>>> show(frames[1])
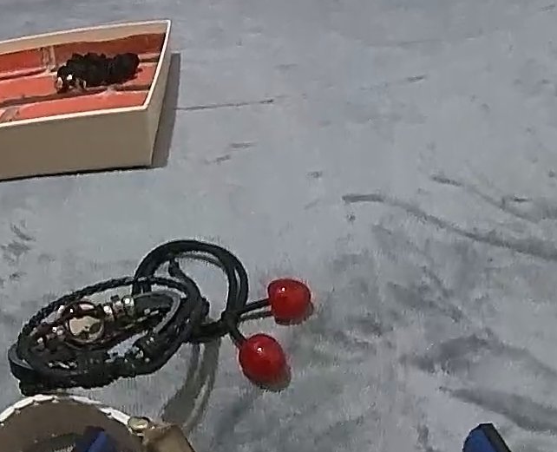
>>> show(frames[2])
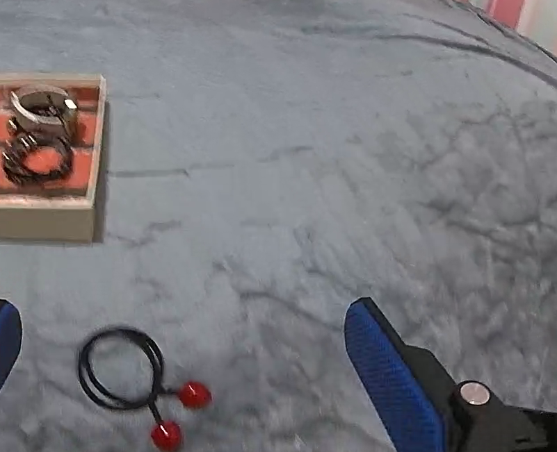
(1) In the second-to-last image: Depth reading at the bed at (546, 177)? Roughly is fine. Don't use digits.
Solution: Twenty-nine centimetres.
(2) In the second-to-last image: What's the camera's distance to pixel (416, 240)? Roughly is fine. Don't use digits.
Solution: Twenty-four centimetres.
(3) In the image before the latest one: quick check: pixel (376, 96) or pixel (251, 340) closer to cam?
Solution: Pixel (251, 340).
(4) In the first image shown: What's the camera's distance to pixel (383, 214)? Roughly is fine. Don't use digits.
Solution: Twenty-six centimetres.
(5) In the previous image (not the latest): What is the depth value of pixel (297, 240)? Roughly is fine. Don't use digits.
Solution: Twenty-four centimetres.
